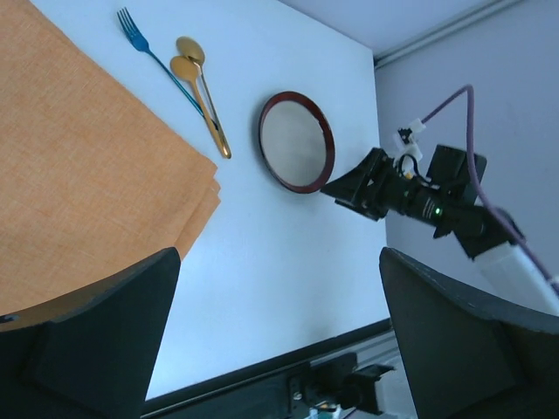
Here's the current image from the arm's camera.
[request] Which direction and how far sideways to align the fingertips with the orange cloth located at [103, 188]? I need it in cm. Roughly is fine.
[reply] Left: 23 cm
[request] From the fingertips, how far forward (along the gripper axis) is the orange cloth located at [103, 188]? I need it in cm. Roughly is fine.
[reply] 23 cm
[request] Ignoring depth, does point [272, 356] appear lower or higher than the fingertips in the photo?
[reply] Lower
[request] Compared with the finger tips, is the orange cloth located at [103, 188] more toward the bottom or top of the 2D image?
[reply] Top
